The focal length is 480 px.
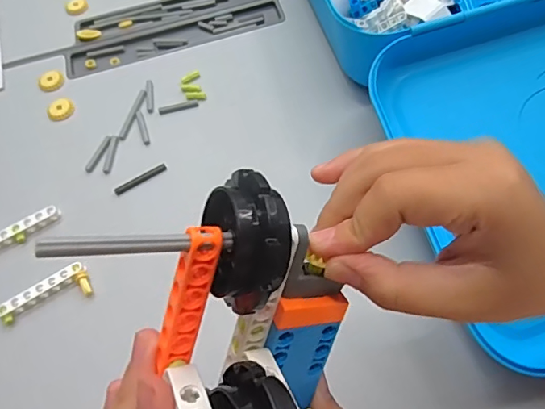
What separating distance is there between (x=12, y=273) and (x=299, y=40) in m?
0.348

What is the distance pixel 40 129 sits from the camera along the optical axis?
19.87 inches

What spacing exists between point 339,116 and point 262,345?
309 mm

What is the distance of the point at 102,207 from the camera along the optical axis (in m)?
0.460

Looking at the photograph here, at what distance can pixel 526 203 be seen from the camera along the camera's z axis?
6.33 inches

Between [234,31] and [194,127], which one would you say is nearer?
[194,127]

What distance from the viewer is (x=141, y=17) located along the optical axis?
1.866 feet

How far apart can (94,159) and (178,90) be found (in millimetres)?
104

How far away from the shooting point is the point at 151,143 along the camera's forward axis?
486mm

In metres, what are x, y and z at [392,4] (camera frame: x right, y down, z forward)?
(0.124, -0.207, 0.464)

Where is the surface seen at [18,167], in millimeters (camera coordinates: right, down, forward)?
(-235, -38, 493)

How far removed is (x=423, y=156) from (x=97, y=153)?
37.8 cm

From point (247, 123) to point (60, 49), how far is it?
0.239 m

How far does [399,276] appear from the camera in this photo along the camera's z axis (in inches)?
6.99

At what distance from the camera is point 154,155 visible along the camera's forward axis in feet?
1.569

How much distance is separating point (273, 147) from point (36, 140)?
23.0 cm

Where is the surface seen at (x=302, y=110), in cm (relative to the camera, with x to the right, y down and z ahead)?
(3.2, -9.7, 47.9)

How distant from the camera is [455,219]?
163 millimetres

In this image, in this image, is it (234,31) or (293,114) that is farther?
(234,31)

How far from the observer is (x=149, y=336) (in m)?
0.194
